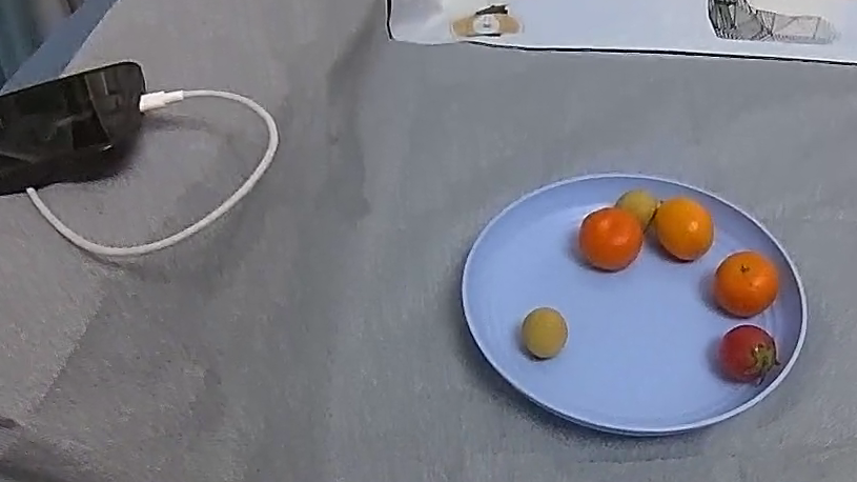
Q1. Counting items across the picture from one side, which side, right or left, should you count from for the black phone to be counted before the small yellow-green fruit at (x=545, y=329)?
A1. Left.

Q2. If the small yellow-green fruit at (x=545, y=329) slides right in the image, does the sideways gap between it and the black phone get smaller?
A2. No.

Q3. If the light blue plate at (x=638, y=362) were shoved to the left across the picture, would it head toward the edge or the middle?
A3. The middle.

